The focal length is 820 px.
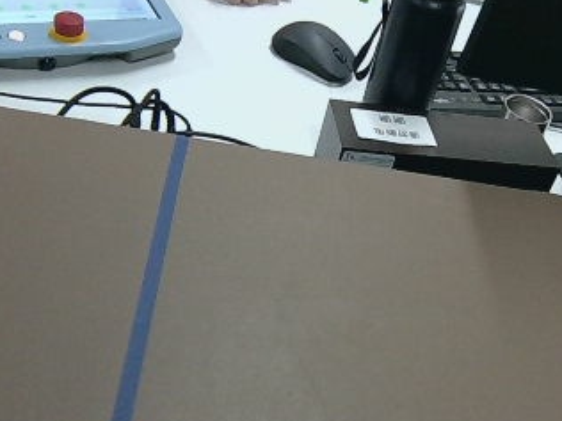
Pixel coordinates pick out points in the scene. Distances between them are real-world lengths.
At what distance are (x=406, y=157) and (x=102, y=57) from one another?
357 millimetres

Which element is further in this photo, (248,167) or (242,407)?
(248,167)

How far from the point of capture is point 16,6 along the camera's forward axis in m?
0.89

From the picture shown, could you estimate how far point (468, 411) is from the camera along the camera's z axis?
491 millimetres

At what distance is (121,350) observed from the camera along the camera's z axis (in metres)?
0.48

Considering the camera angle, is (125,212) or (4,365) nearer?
(4,365)

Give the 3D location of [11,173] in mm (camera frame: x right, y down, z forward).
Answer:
(-179, -25, 578)

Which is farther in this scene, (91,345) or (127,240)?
(127,240)

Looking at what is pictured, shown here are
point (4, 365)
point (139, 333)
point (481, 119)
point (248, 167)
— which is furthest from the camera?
point (481, 119)

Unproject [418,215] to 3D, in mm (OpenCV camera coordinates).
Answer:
(105, 4, 622)

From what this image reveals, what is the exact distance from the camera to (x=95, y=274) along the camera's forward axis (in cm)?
52.3

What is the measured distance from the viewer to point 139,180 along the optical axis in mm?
597

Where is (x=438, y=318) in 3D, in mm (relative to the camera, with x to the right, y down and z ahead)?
(106, 73, 545)

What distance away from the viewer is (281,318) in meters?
0.52

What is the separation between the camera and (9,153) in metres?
0.59

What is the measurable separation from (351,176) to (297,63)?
34.4 cm

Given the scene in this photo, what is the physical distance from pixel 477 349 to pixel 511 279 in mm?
80

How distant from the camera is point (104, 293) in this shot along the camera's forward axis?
51.3cm

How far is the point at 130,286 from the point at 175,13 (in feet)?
1.82

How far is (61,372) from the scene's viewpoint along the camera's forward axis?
1.530 feet

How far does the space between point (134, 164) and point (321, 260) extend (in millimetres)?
155

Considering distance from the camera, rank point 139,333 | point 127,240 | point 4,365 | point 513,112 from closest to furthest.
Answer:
point 4,365
point 139,333
point 127,240
point 513,112

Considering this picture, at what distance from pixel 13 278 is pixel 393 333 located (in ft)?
0.77
